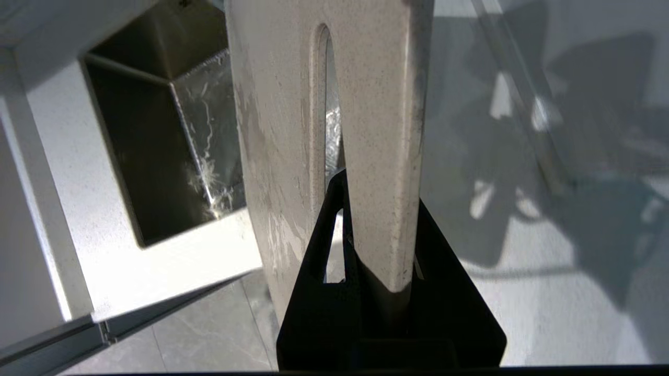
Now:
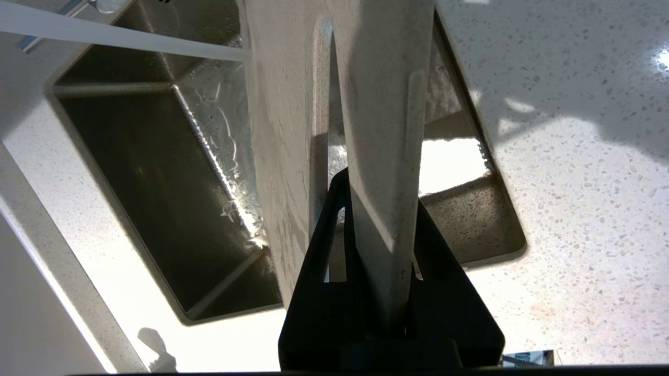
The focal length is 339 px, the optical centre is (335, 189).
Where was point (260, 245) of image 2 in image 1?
[216, 215]
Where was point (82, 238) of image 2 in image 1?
[69, 174]
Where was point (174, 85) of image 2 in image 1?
[171, 83]
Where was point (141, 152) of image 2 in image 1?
[136, 117]
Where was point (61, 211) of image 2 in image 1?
[57, 151]
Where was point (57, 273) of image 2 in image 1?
[37, 201]
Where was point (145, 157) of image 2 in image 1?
[138, 122]
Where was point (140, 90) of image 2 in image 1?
[146, 75]
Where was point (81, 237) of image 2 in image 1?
[68, 173]
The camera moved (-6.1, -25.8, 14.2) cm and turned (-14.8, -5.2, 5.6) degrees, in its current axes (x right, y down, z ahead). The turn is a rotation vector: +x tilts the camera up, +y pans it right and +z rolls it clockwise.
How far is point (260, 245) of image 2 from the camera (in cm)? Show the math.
Same point in image 1: (216, 215)
Lens distortion: small
Corrected for the turn = (216, 215) rotated by (14.8, 5.2, -5.6) degrees = (248, 137)
Parallax in y = 137 - 245 = -108 px
Pixels from centre = 137 - 189 = -52 px
Depth = (focal length * move down - pixels from centre * move ahead) / parallax = (339 * (-25.8) - (-52) * 14.2) / (-108) = (-8746.2 - (-738.4)) / (-108) = -8007.8 / (-108) = 74.1 cm
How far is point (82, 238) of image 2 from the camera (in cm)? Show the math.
Same point in image 1: (69, 174)
Lens distortion: small
Corrected for the turn = (69, 174) rotated by (14.8, 5.2, -5.6) degrees = (103, 112)
Parallax in y = 112 - 238 = -126 px
Pixels from centre = 112 - 189 = -77 px
Depth = (focal length * move down - pixels from centre * move ahead) / parallax = (339 * (-25.8) - (-77) * 14.2) / (-126) = (-8746.2 - (-1093.4)) / (-126) = -7652.8 / (-126) = 60.7 cm
